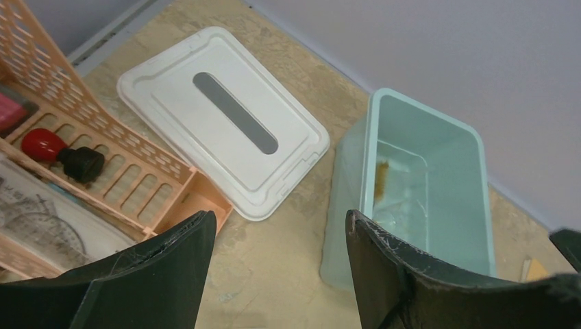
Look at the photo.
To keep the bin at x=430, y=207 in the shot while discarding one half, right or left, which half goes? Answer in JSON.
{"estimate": "left"}
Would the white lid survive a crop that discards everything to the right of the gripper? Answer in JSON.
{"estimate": "yes"}
